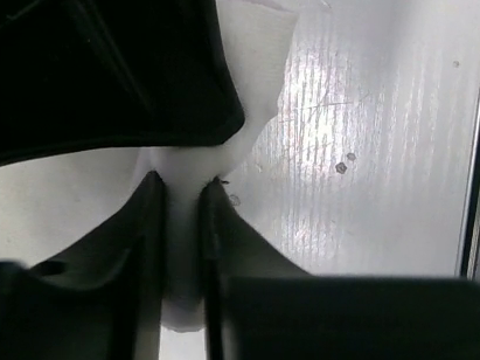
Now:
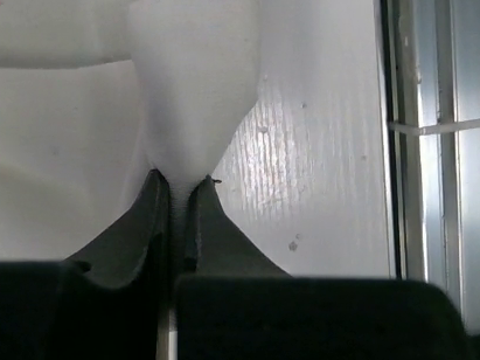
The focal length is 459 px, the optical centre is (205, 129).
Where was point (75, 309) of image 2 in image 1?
on the gripper
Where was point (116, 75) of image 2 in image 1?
out of view
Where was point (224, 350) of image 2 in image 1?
on the gripper
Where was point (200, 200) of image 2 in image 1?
on the gripper
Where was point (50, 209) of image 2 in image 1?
hidden
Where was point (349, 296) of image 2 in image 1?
on the gripper
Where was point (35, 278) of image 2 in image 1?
on the gripper
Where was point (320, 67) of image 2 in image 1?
out of view
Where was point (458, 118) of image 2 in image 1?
out of view
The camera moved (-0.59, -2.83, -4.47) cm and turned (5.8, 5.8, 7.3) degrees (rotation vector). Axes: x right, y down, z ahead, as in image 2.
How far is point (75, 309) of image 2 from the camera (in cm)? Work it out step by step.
Same point in image 1: it moves with the camera, so can't triangulate
Depth by eye ≈ 3.8 cm
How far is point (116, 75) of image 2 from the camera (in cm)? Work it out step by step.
Same point in image 1: out of view, so can't triangulate
Depth by eye ≈ 18.9 cm
